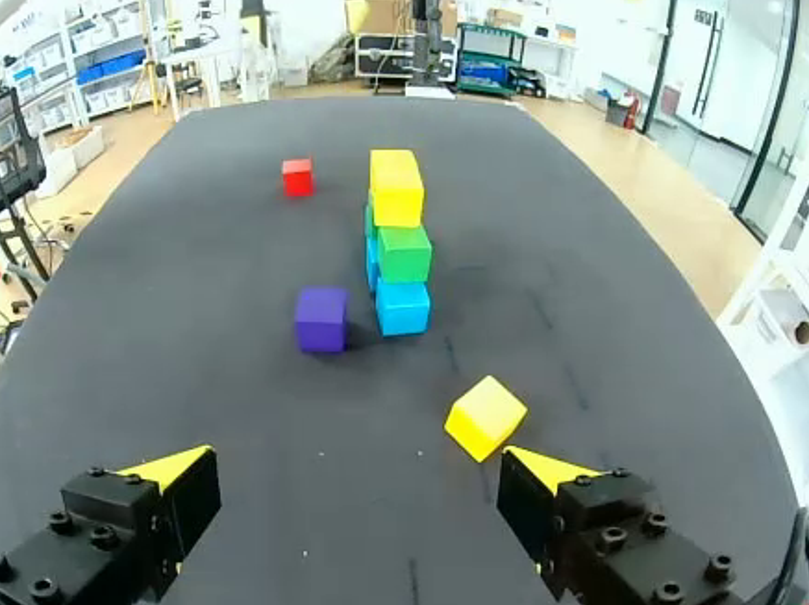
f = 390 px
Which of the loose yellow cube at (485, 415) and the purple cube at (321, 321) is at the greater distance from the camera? the purple cube
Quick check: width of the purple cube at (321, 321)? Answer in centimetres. approx. 3.1 centimeters
